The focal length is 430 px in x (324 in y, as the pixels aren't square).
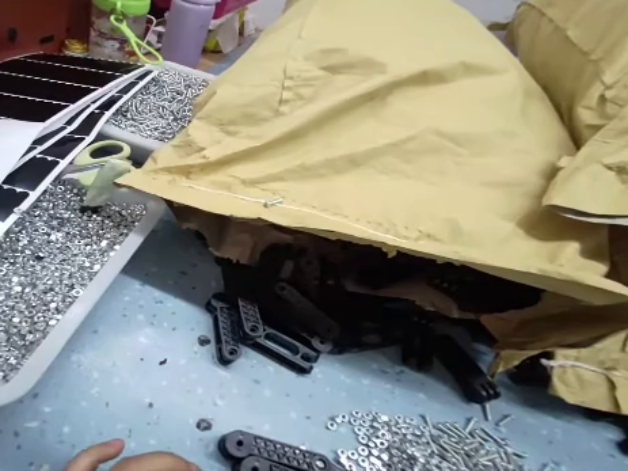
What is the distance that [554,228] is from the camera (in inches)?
15.77

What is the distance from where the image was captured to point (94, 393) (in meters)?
0.288

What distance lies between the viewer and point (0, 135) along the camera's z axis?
33.3 cm

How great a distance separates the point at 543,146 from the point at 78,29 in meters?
0.646

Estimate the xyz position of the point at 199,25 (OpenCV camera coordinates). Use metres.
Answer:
(-0.185, -0.451, 0.633)

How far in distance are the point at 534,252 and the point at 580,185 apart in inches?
3.02

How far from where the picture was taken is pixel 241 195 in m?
0.336

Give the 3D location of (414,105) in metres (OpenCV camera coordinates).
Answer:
(0.084, -0.158, 0.411)

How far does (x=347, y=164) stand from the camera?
0.369 m

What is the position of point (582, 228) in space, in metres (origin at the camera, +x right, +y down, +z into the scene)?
(0.207, -0.010, 0.418)

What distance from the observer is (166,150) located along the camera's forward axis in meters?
0.384

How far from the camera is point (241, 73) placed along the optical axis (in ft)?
1.349

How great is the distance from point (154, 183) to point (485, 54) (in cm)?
37.0

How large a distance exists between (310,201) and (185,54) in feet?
1.725

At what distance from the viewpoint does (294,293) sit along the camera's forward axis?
39.1cm

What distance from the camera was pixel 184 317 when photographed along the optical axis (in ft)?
1.188

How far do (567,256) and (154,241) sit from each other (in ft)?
1.120
